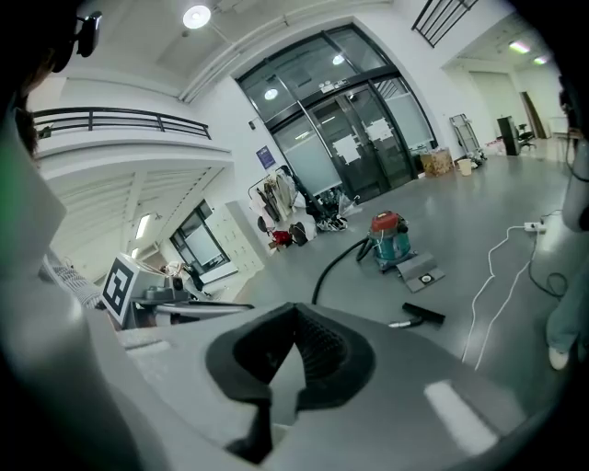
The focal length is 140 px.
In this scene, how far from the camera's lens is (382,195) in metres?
2.842

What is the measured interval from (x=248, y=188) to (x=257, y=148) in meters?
0.942

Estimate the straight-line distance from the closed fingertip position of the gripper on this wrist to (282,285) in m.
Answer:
1.738

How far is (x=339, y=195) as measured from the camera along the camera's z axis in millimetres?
3170

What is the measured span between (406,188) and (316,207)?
2.041 meters

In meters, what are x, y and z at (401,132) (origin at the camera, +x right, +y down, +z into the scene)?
(2.385, -2.296, 2.218)

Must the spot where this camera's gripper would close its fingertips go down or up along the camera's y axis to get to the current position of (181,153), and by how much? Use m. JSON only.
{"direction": "up", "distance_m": 1.396}

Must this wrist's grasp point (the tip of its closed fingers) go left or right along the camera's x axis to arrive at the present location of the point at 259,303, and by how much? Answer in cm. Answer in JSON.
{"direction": "left", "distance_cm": 45.8}

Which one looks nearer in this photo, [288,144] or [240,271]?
[288,144]

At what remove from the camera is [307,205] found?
2.718 meters

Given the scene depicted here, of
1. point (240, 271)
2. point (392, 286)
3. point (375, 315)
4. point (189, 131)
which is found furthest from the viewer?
point (240, 271)

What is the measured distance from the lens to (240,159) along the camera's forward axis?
9.615 ft

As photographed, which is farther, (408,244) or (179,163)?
(179,163)

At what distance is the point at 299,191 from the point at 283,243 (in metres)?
1.162

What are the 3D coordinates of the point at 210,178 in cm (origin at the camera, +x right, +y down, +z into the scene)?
(-228.3, -151.1, 323.0)

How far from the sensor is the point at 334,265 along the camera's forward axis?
1.543 m

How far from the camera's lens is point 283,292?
1.573 meters

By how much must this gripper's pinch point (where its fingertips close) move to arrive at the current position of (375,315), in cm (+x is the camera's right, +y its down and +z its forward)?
(54.0, 48.4, 65.8)

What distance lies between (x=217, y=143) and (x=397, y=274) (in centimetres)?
379.4

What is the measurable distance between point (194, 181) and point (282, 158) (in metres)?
2.486

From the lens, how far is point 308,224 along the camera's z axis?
276.6 centimetres

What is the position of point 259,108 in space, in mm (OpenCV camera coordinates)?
(-892, -3211, 2708)

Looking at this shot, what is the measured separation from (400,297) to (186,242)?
6622mm

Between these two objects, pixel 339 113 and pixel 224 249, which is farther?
pixel 224 249

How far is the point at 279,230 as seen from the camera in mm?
3035

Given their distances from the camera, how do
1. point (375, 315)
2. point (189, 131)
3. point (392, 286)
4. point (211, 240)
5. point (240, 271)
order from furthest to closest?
point (211, 240) → point (240, 271) → point (189, 131) → point (392, 286) → point (375, 315)

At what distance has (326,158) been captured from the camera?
2886 mm
